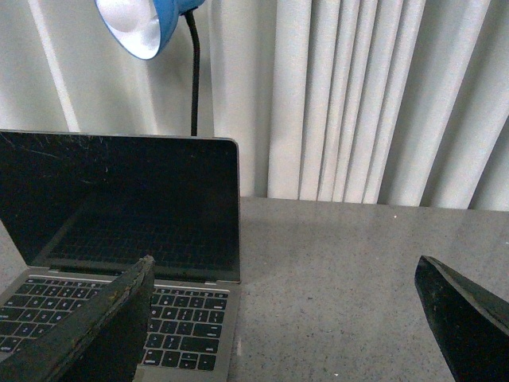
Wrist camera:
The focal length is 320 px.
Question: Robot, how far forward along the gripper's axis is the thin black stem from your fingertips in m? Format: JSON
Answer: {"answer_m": 0.409}

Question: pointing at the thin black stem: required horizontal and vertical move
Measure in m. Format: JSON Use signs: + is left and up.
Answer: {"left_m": 0.097, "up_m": 0.064}

